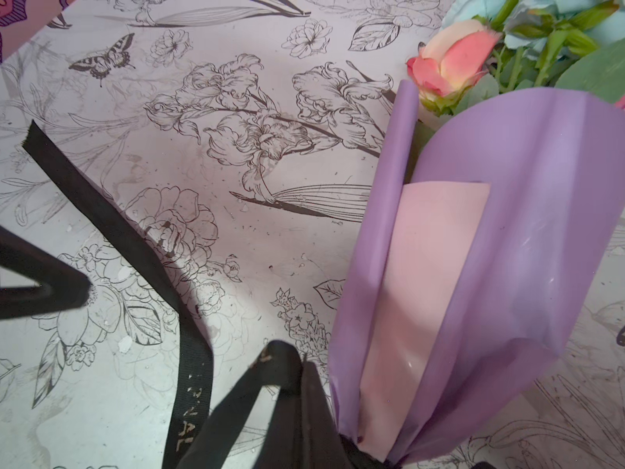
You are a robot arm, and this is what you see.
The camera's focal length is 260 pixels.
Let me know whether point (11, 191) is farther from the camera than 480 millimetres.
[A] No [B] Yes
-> A
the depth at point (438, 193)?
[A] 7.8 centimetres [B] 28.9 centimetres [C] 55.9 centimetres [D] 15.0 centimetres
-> D
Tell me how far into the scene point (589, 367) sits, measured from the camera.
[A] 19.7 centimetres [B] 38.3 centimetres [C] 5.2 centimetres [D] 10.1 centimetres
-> A
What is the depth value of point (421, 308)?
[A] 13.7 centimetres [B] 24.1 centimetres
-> A
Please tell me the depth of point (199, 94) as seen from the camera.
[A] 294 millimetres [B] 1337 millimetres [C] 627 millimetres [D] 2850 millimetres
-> A
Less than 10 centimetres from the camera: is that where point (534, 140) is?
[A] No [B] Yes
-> A
